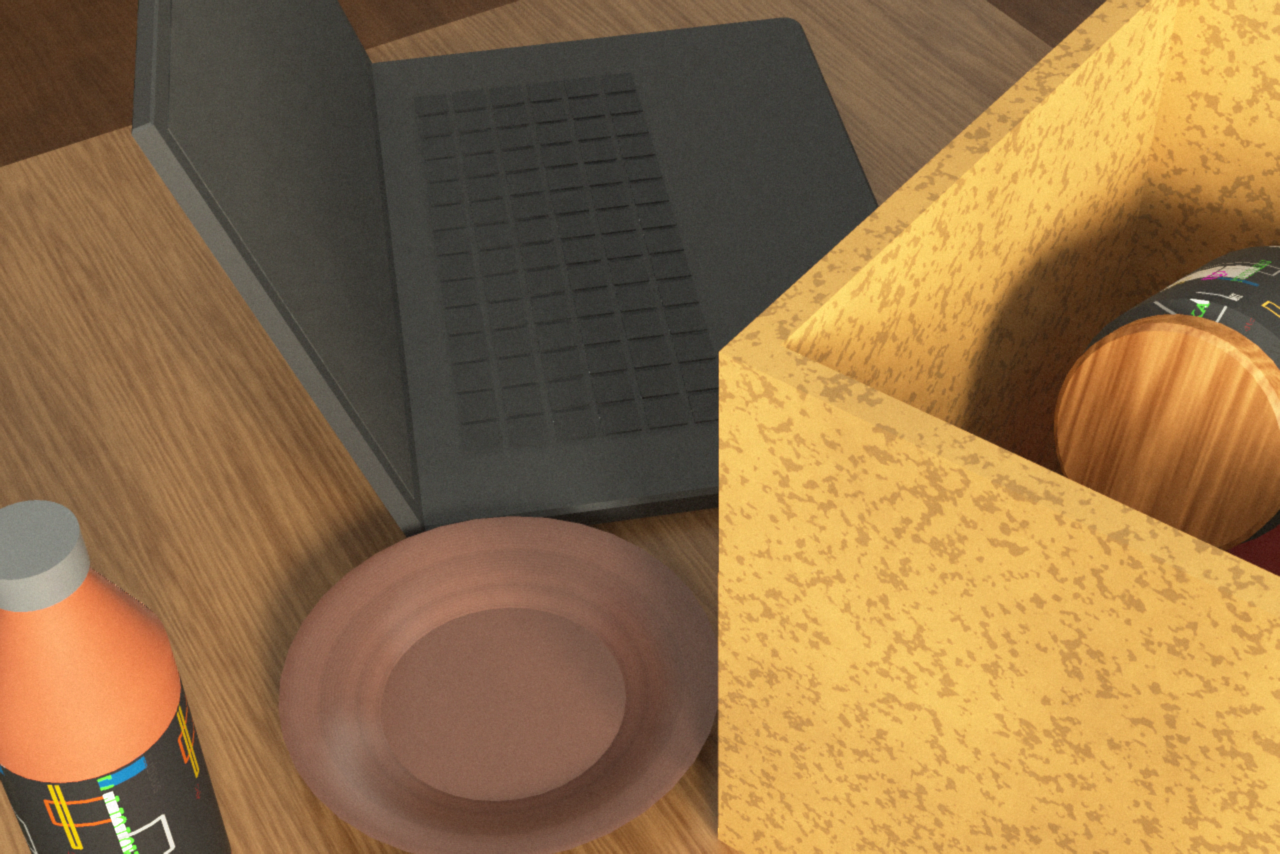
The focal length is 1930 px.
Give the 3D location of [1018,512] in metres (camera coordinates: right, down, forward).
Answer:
(0.092, 0.021, 0.470)

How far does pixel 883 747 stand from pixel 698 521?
8.53 inches

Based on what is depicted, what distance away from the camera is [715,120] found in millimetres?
950

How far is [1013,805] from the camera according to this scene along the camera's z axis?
54.0 centimetres

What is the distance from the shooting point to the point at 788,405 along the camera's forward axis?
501 mm

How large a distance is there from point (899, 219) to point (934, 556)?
0.104 m

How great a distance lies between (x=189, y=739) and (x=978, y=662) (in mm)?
240

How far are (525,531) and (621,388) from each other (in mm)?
93

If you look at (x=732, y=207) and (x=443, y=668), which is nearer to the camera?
(x=443, y=668)

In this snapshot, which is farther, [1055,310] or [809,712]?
[1055,310]

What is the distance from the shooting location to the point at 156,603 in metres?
0.743

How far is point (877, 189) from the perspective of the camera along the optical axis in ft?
3.036

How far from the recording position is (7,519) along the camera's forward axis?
1.744 ft

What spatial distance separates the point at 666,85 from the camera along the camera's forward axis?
974 millimetres

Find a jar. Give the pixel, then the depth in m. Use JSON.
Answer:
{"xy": [1185, 403], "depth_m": 0.568}

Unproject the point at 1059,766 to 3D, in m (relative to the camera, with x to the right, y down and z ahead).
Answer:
(0.112, 0.091, 0.516)

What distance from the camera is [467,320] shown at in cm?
84.2
